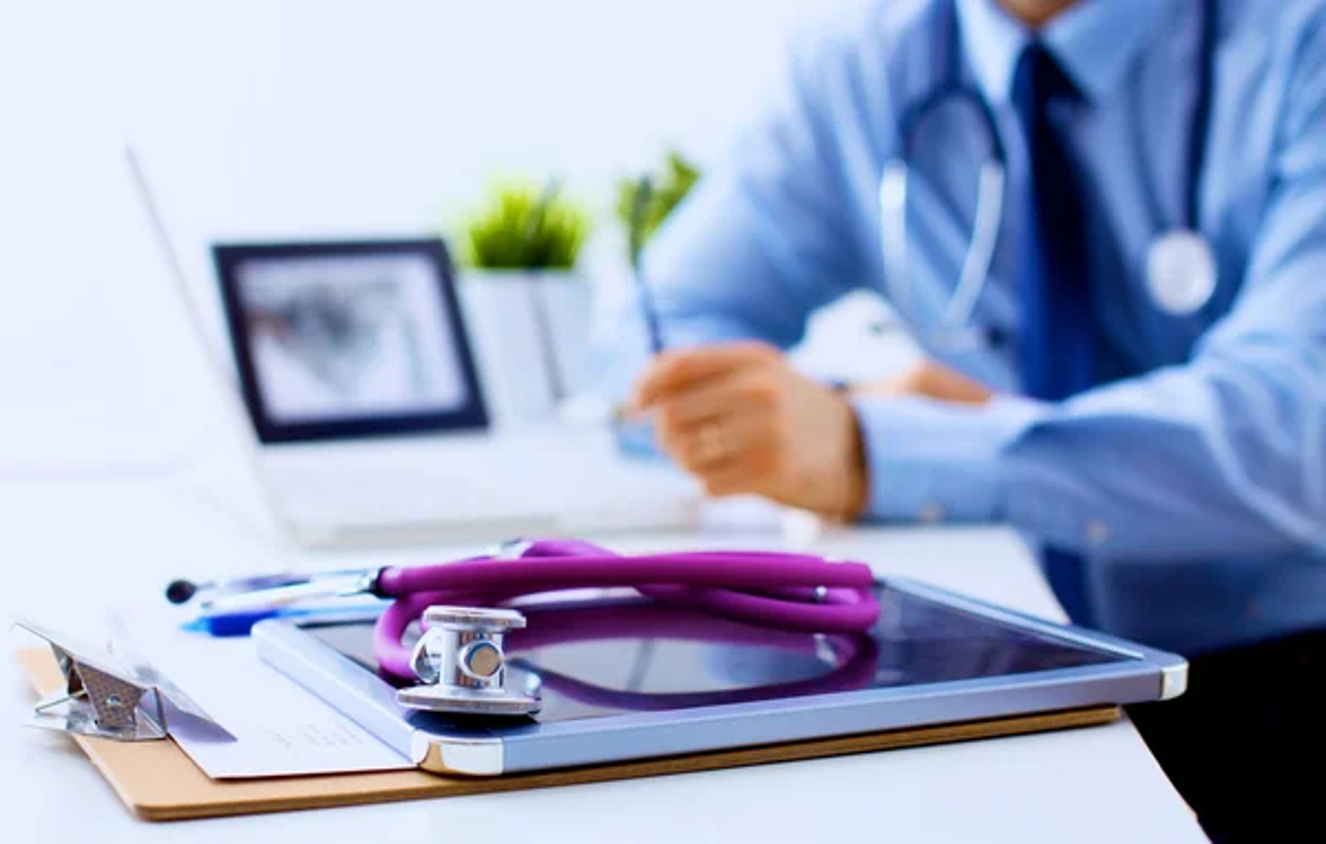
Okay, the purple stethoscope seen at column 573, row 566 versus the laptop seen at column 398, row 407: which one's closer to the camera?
the purple stethoscope

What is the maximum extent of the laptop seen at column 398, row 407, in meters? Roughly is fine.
0.37 meters

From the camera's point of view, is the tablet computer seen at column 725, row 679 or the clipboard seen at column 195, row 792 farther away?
the tablet computer

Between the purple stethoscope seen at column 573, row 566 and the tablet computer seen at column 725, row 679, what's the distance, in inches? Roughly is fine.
2 inches

